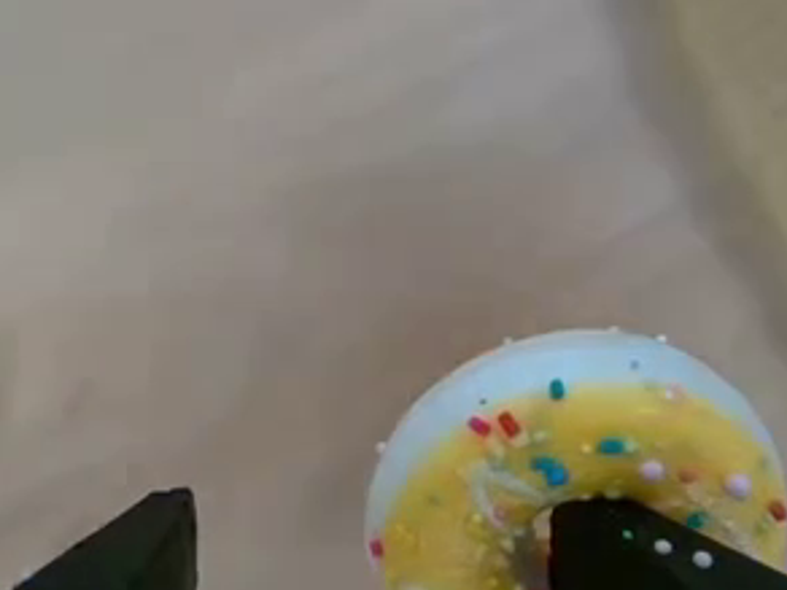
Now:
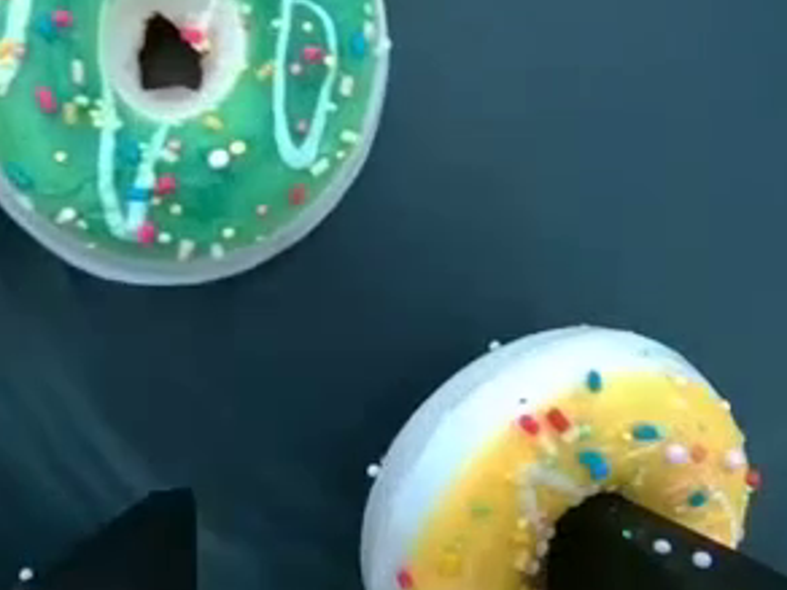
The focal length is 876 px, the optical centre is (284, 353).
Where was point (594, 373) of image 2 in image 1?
moved
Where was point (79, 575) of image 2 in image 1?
on the gripper
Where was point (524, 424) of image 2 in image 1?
moved
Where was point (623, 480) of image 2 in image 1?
moved
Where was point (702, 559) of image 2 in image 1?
on the gripper
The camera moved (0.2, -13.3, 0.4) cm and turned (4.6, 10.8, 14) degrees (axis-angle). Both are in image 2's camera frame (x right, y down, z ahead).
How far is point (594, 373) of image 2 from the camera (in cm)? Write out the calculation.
Same point in image 1: it moved, so can't triangulate
Estimated depth ≈ 9.3 cm
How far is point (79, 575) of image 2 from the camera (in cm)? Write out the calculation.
Same point in image 1: it moves with the camera, so can't triangulate
Estimated depth ≈ 7.8 cm
